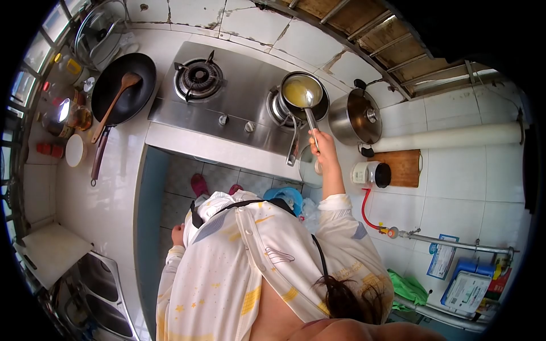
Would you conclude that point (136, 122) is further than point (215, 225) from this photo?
Yes

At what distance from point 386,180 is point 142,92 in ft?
3.683

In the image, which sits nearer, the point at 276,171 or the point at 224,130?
the point at 224,130

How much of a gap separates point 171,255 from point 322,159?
525 millimetres

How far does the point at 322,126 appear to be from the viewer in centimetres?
82.4

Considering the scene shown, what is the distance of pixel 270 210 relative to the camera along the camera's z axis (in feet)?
1.346

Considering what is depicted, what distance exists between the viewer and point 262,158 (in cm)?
69.5

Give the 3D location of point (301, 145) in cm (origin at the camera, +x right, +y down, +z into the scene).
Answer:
(13.5, -10.3, 73.7)

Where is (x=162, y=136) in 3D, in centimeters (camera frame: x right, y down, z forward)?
(-38.9, -11.9, 53.8)

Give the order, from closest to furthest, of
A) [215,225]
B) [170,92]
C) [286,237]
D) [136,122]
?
[286,237] < [215,225] < [136,122] < [170,92]

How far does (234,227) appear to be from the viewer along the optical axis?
0.343 meters

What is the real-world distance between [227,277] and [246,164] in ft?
1.595

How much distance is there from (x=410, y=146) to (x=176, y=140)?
39.15 inches

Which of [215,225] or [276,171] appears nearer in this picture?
[215,225]

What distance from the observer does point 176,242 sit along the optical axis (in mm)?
502

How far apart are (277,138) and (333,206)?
47.5 cm

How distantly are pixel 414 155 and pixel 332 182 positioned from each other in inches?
21.81

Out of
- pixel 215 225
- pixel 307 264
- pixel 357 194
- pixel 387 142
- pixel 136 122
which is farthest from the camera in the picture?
pixel 357 194

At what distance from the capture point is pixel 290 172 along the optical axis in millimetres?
728

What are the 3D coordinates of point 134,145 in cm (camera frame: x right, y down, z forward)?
(-49.6, -8.6, 49.7)

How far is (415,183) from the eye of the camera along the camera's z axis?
0.601 m

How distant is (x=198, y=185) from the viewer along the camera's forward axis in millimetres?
1248

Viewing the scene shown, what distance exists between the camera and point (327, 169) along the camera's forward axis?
0.465 metres
